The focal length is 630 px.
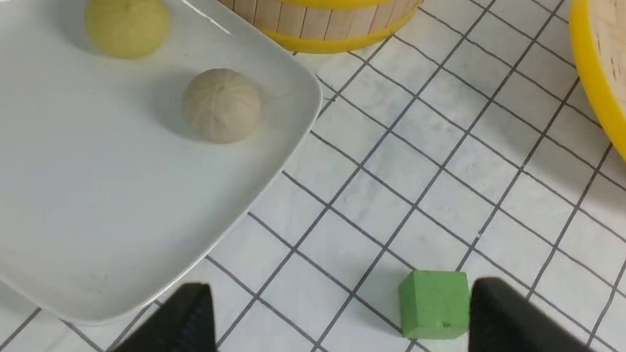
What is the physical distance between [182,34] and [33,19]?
10.6cm

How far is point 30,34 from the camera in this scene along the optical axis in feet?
1.476

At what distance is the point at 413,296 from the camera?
38.0 centimetres

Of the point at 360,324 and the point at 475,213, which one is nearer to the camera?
the point at 360,324

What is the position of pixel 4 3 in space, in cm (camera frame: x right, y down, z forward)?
(-22.1, -12.4, 45.0)

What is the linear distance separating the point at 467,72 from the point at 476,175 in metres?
0.094

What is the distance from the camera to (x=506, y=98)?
50.1 cm

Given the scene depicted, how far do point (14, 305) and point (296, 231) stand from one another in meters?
0.175

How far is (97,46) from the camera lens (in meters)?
0.442

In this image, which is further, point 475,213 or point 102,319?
point 475,213

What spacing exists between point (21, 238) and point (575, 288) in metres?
0.364

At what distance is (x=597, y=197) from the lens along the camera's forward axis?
0.472m

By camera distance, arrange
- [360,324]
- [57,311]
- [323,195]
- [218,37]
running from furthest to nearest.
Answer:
[218,37] → [323,195] → [360,324] → [57,311]

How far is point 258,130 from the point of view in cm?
44.3

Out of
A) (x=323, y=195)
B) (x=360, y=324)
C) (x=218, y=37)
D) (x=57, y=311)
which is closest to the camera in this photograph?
(x=57, y=311)

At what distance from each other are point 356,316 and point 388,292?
0.028m

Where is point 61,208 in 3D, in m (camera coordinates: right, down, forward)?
(-0.159, 0.020, 0.399)

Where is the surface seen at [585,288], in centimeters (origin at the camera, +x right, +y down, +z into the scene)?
(18.8, 7.8, 43.6)

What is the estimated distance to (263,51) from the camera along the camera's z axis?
46.5cm

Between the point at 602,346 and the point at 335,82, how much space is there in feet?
0.857

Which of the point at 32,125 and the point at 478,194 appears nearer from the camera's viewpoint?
the point at 32,125

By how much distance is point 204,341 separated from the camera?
0.111 m

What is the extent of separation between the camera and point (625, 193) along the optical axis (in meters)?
0.478
